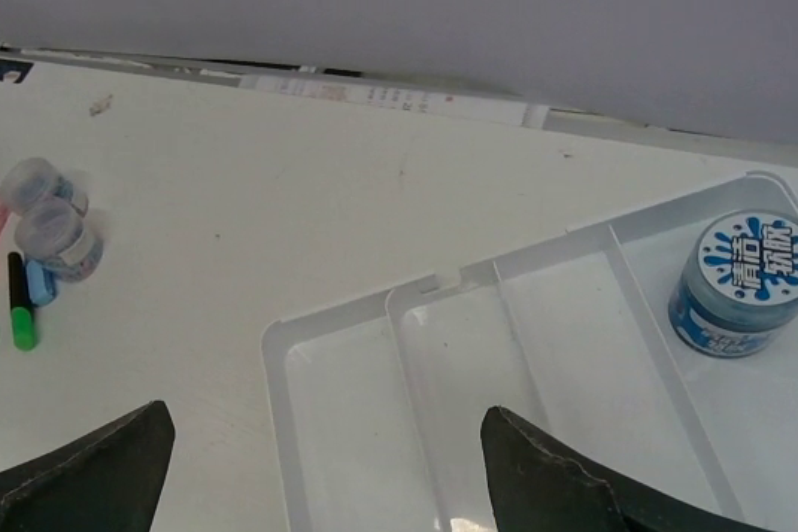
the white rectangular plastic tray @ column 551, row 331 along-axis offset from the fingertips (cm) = 19.0
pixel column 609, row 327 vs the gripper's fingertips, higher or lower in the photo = higher
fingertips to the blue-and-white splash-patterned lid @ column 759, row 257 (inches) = 11.6
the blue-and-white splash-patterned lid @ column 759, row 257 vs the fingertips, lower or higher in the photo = higher
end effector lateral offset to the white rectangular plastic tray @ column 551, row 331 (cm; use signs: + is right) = +14.5
